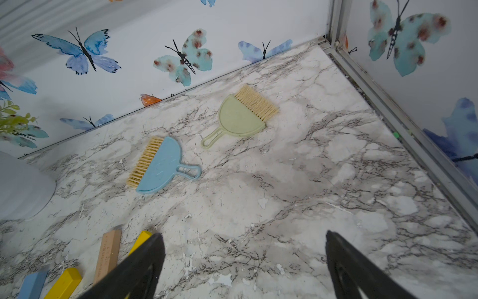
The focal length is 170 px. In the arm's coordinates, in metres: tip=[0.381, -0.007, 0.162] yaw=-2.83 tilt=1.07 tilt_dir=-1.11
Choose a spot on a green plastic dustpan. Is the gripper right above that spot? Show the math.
Green plastic dustpan: at (239, 123)
Spot straight below the gripper: (271, 257)
Gap right in the image ≈ -0.041 m
Gap up in the image ≈ 0.212 m
Image right, in the arm's axes = (cos(yaw), sin(yaw)) = (cos(-2.83), sin(-2.83)) = (-0.952, -0.307)
Image up, in the arm's axes = (-sin(yaw), cos(yaw)) = (0.307, -0.952)
Move = gap right · image right + gap up · image up = -0.041 · (-0.952, -0.307) + 0.212 · (0.307, -0.952) = (0.104, -0.189) m
Goal = tip + move = (0.381, -0.007) + (0.104, -0.189) = (0.485, -0.196) m
Length of the move = √(0.104² + (-0.189)²) = 0.216 m
Lined up (within 0.02 m)? 0.216 ≥ 0.02, so no
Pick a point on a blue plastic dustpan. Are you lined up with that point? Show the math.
Blue plastic dustpan: at (165, 165)
Spot straight below the gripper: (271, 257)
Gap right in the image ≈ -0.199 m
Gap up in the image ≈ 0.147 m
Image right, in the arm's axes = (cos(yaw), sin(yaw)) = (cos(-2.83), sin(-2.83)) = (-0.952, -0.307)
Image up, in the arm's axes = (-sin(yaw), cos(yaw)) = (0.307, -0.952)
Move = gap right · image right + gap up · image up = -0.199 · (-0.952, -0.307) + 0.147 · (0.307, -0.952) = (0.235, -0.079) m
Goal = tip + move = (0.381, -0.007) + (0.235, -0.079) = (0.616, -0.086) m
Length of the move = √(0.235² + (-0.079)²) = 0.248 m
Lined up (within 0.02 m)? 0.248 ≥ 0.02, so no
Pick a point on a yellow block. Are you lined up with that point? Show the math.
Yellow block: at (62, 290)
Spot straight below the gripper: (271, 257)
Gap right in the image ≈ -0.328 m
Gap up in the image ≈ -0.041 m
Image right, in the arm's axes = (cos(yaw), sin(yaw)) = (cos(-2.83), sin(-2.83)) = (-0.952, -0.307)
Image up, in the arm's axes = (-sin(yaw), cos(yaw)) = (0.307, -0.952)
Move = gap right · image right + gap up · image up = -0.328 · (-0.952, -0.307) + (-0.041) · (0.307, -0.952) = (0.300, 0.140) m
Goal = tip + move = (0.381, -0.007) + (0.300, 0.140) = (0.681, 0.133) m
Length of the move = √(0.300² + 0.140²) = 0.331 m
Lined up (within 0.02 m)? 0.331 ≥ 0.02, so no
